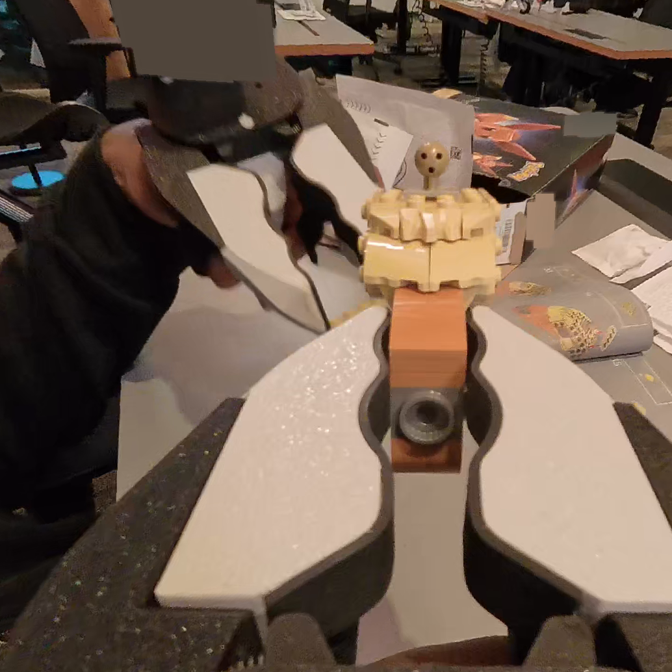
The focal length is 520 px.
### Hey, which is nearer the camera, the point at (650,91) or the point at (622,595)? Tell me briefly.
Closer: the point at (622,595)

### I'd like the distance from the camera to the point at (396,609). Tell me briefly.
About 25.9 cm.

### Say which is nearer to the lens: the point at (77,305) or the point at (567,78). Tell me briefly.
The point at (77,305).

